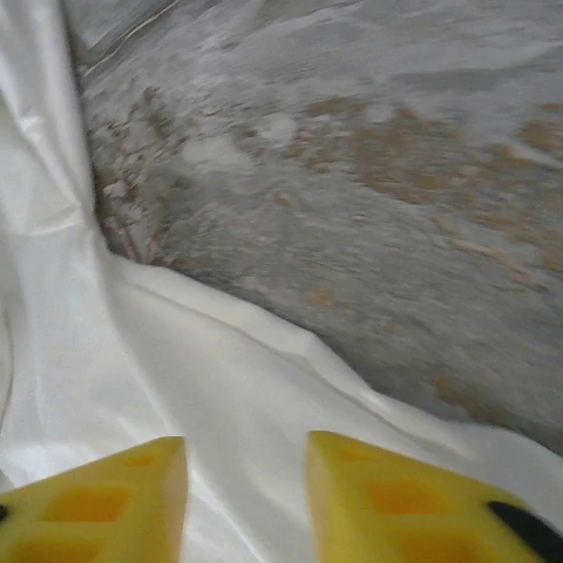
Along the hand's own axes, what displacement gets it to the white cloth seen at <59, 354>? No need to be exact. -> Left by 3 inches, down by 2 inches and forward by 4 inches.
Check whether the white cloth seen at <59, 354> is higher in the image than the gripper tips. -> Yes.
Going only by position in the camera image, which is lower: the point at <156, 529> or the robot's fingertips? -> The point at <156, 529>.
